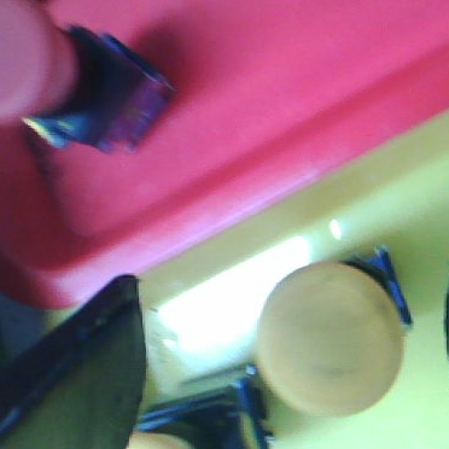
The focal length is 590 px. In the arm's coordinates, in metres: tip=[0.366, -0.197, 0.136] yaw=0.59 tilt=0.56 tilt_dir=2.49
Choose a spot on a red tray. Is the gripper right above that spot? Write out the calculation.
Red tray: at (319, 12)
Going straight down, the gripper lands at: (330, 301)
Offset right in the picture ~ -0.011 m
Offset up in the picture ~ 0.104 m
Picture right, in the arm's axes = (cos(yaw), sin(yaw)) = (cos(0.59), sin(0.59)) = (0.831, 0.556)
Picture up, in the arm's axes = (-sin(yaw), cos(yaw)) = (-0.556, 0.831)
Move = offset right * picture right + offset up * picture up = -0.011 * (0.831, 0.556) + 0.104 * (-0.556, 0.831) = (-0.067, 0.080) m
New position = tip + move = (0.366, -0.197) + (-0.067, 0.080) = (0.299, -0.117) m
Distance to move = sqrt((-0.067)**2 + 0.080**2) = 0.104 m
Lined up (within 0.02 m)? 0.104 >= 0.02, so no
